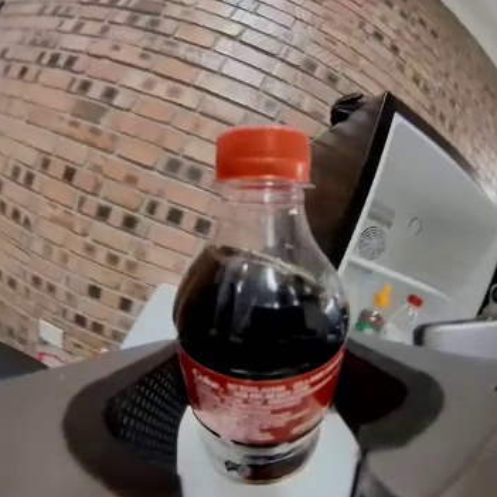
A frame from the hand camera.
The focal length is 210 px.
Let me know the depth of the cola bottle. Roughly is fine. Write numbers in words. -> Sixty-four millimetres.
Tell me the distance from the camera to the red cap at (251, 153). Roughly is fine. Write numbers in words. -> Sixty-eight millimetres.
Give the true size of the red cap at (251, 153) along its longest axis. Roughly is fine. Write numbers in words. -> Thirty-four millimetres.
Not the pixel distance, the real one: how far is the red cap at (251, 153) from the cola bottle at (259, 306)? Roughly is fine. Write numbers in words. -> Forty-nine millimetres.
